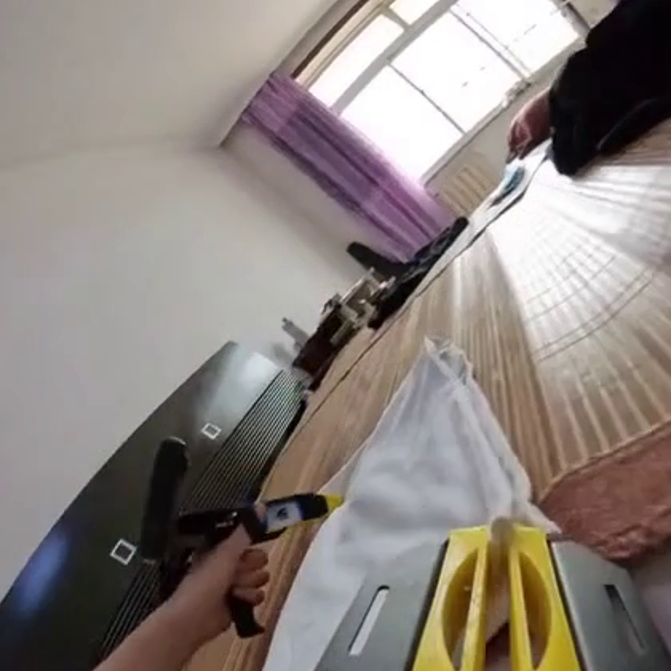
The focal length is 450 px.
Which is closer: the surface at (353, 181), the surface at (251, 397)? The surface at (251, 397)
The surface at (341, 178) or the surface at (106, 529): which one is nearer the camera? The surface at (106, 529)
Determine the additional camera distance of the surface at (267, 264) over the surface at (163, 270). About 1.11 m
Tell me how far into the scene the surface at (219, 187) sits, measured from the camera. About 6.40 m
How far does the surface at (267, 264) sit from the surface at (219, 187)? About 1.64 m
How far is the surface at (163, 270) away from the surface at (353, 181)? About 3.31 m
